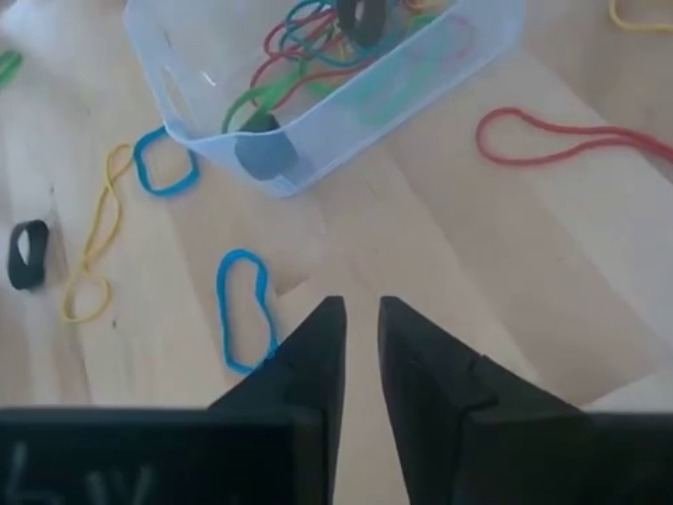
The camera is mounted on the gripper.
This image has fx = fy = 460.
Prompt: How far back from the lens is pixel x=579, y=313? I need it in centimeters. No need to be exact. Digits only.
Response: 20

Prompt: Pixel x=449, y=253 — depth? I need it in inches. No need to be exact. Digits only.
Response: 9

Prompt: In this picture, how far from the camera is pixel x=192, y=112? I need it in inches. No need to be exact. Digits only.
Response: 11

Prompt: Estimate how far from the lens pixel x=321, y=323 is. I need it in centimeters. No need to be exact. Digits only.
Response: 9

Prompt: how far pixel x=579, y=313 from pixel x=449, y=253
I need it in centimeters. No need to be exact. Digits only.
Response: 6

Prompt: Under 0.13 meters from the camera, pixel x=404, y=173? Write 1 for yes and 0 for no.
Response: 0

